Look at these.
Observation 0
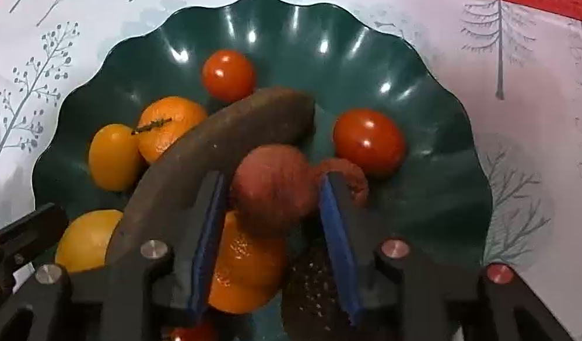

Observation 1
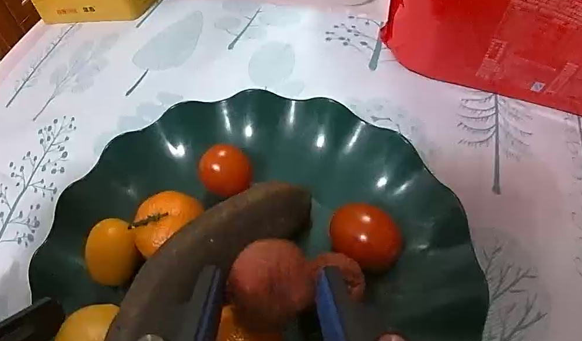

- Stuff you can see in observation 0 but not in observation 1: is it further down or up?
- down
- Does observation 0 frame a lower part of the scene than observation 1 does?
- yes
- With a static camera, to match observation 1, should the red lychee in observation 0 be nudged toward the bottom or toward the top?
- toward the bottom
